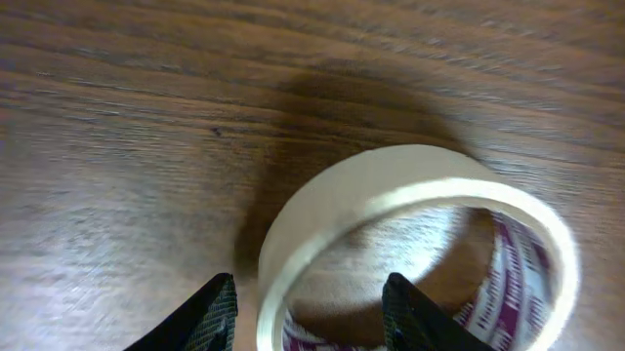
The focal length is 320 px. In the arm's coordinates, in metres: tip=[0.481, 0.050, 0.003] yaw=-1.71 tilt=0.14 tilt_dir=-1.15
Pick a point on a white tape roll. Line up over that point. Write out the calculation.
White tape roll: at (395, 178)
Where the gripper would land: (305, 262)
Error right in the image ≈ 0.019 m
Error up in the image ≈ 0.040 m
Image right, in the arm's axes = (cos(yaw), sin(yaw)) = (cos(-1.71), sin(-1.71)) = (-0.139, -0.990)
Image up, in the arm's axes = (-sin(yaw), cos(yaw)) = (0.990, -0.139)
Move = error right * image right + error up * image up = 0.019 * (-0.139, -0.990) + 0.040 * (0.990, -0.139) = (0.037, -0.024) m
Target = tip + move = (0.481, 0.050) + (0.037, -0.024) = (0.518, 0.026) m
Distance to move = sqrt(0.037^2 + (-0.024)^2) = 0.044 m
Already lined up (within 0.02 m)? 0.044 >= 0.02, so no
